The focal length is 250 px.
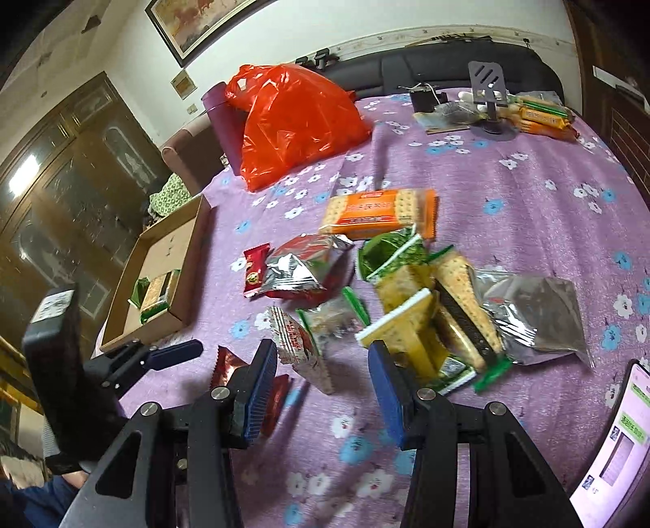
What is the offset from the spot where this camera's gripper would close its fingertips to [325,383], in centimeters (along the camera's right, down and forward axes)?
(0.2, 3.3, 2.8)

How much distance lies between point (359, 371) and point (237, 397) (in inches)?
4.52

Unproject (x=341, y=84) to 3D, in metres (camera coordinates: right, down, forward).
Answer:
(0.128, -1.209, 1.187)

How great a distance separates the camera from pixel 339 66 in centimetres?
114.4

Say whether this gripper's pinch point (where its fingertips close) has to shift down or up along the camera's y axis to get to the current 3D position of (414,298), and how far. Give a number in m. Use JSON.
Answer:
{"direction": "up", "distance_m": 0.026}

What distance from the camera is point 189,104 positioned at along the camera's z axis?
6.209 feet

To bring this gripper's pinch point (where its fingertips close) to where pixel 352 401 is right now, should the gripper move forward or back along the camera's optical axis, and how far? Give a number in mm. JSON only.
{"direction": "forward", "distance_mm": 30}

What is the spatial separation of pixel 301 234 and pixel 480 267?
20.0cm

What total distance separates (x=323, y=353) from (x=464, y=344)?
0.348 feet

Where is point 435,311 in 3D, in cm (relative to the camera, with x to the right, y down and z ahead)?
(7.9, 2.1, 15.7)

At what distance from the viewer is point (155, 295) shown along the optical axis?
27.8 centimetres

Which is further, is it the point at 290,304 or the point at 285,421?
the point at 290,304

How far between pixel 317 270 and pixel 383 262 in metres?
0.05

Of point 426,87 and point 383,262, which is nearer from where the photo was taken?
point 383,262

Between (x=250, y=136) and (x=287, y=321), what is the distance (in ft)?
1.21

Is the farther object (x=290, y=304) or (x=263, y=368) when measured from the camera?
(x=290, y=304)

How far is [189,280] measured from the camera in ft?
1.02

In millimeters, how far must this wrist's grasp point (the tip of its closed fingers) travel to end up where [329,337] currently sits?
70

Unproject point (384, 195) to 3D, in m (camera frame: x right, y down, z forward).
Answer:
(0.067, -0.089, 0.246)

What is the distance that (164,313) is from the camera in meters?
0.25

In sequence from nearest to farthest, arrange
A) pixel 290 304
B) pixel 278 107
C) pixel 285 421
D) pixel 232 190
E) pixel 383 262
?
pixel 285 421
pixel 383 262
pixel 290 304
pixel 278 107
pixel 232 190

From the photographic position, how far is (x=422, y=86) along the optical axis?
35.5cm

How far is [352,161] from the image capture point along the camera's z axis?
0.35 meters

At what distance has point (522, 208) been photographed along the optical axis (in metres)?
0.18

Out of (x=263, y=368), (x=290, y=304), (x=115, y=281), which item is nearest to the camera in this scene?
(x=263, y=368)

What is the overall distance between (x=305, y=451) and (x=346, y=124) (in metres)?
0.44

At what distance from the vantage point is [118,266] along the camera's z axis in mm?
2378
